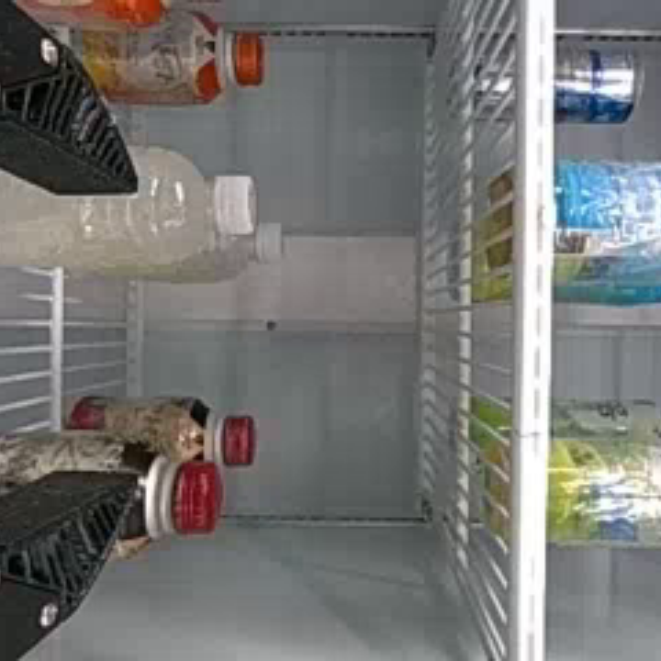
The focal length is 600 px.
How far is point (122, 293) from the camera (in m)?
0.57
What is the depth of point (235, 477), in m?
0.61
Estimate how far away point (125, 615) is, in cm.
37.7
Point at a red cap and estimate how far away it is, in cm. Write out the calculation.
Location: (199, 477)
Opposite edges: (198, 464), (198, 532)
Size in pixels = 532 - 464 = 68 px
Actual size ≈ 3.5 cm
Distance = focal length * actual size / size in pixels = 600 * 3.5 / 68 = 30.9 cm
